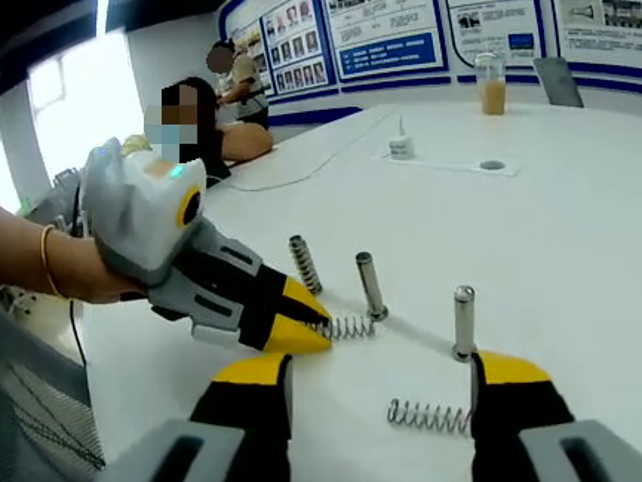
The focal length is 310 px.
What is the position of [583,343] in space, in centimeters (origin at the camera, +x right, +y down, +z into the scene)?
(16.9, 7.6, 14.6)

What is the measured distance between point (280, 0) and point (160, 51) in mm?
2174

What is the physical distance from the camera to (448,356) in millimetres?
187

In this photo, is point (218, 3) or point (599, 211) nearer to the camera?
point (599, 211)

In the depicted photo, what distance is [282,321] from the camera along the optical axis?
211mm

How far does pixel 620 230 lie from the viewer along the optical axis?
8.20 inches

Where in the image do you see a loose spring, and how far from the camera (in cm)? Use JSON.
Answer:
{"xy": [430, 416], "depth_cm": 15.3}

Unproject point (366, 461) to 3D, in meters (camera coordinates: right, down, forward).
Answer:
(0.018, 0.125, 0.143)

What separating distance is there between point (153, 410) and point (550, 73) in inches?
52.40

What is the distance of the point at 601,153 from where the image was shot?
355mm

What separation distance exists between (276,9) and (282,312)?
3819mm

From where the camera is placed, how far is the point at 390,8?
1.954m

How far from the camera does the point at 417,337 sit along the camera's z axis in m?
0.210

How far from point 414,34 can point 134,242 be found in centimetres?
253.8

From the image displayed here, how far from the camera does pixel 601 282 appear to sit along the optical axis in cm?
17.6

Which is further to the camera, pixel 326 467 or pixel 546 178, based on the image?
pixel 546 178

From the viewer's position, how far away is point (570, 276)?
19.8 cm

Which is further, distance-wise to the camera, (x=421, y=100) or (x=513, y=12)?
(x=421, y=100)
